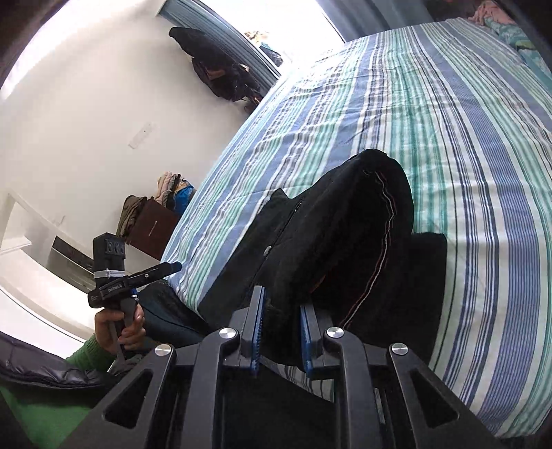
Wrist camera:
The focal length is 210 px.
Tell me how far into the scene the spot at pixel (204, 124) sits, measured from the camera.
207.4 cm
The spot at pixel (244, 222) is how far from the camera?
48.9 cm
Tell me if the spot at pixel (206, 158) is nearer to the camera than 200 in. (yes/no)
yes
